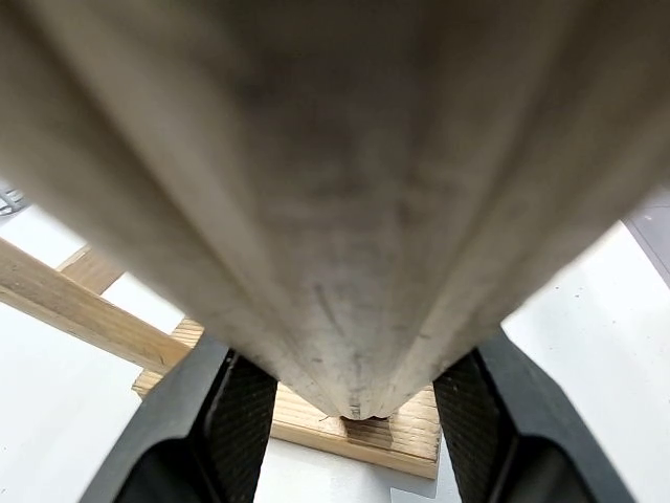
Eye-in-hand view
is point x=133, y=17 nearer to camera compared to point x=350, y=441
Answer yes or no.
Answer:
yes
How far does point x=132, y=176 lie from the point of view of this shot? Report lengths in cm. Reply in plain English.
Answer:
The picture puts point x=132, y=176 at a depth of 3.7cm.
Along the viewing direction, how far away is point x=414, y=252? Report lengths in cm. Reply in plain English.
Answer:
Point x=414, y=252 sits 4.4cm from the camera.
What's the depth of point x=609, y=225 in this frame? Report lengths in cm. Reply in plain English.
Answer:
By my estimate, point x=609, y=225 is 4.2cm from the camera.
